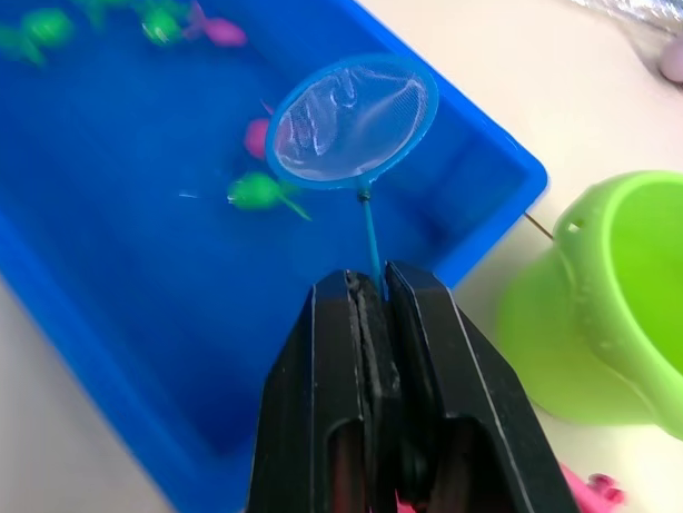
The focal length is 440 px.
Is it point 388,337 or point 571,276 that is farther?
point 571,276

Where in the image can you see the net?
[353,119]

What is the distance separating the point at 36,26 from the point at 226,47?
3.85 inches

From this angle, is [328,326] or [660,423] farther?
[660,423]

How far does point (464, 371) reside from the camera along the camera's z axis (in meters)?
0.06

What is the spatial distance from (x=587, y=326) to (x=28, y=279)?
0.18m

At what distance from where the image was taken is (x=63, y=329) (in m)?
0.12

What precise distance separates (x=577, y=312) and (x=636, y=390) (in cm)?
3.1

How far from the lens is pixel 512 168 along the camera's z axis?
0.20 metres

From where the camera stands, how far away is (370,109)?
0.18 m

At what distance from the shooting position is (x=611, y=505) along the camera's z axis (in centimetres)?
18.2

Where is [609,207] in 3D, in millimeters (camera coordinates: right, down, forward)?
(99, -18, 160)

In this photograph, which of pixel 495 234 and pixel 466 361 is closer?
pixel 466 361

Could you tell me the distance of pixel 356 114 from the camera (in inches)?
7.15

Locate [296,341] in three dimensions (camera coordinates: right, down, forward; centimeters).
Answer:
(-0.7, 1.3, 6.7)

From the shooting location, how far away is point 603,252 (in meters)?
0.15

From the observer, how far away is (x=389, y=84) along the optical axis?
0.18m

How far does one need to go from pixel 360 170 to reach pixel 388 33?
3.23 inches
